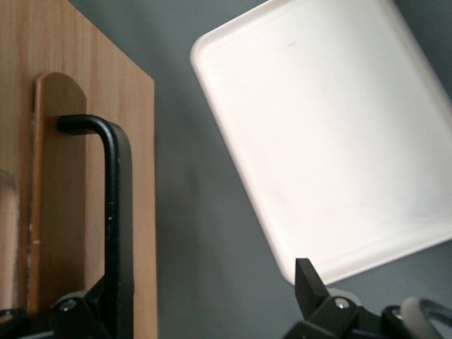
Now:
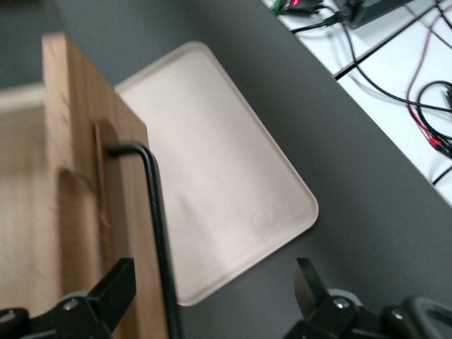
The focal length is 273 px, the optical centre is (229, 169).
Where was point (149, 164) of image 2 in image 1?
moved
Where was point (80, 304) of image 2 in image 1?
on the gripper
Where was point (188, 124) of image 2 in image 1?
[329, 66]
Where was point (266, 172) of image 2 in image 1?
[426, 146]
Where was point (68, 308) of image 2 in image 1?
on the gripper
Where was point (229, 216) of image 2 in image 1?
[366, 192]
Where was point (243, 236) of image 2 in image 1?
[380, 220]
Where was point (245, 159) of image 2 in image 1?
[400, 125]
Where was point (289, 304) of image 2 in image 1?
hidden
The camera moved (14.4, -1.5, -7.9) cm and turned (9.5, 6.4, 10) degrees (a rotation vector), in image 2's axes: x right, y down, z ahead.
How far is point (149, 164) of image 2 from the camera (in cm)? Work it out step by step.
Match in image 1: it moved, so can't triangulate
Depth by eye ≈ 19.4 cm
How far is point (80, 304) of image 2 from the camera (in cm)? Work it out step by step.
Match in image 1: it moves with the camera, so can't triangulate
Depth by eye ≈ 9.9 cm
